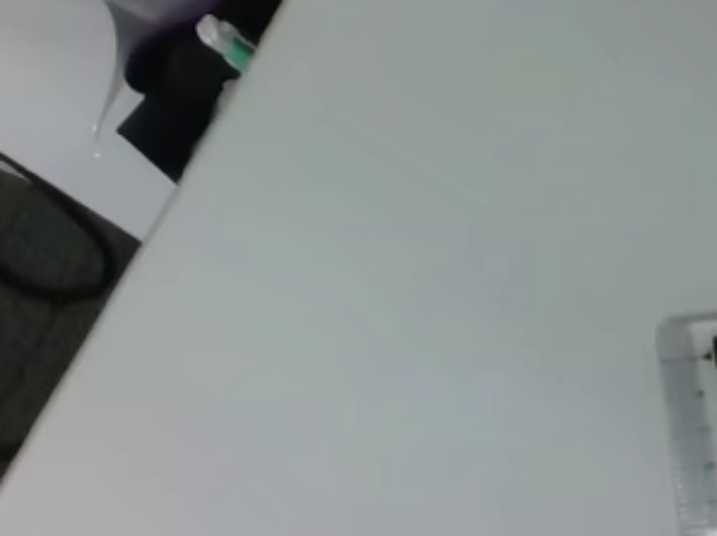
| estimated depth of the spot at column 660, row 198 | 21 cm |
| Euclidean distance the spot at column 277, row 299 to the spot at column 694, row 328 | 6 cm |
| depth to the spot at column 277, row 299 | 22 cm |
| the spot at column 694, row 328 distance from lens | 20 cm |
